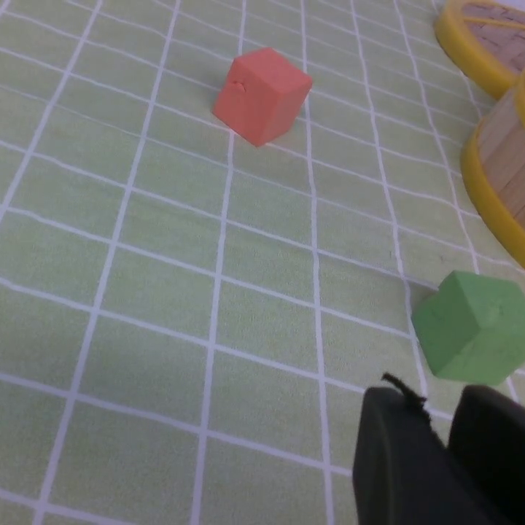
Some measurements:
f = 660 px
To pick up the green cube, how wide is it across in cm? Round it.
5cm.
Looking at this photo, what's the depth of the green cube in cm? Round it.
27cm.
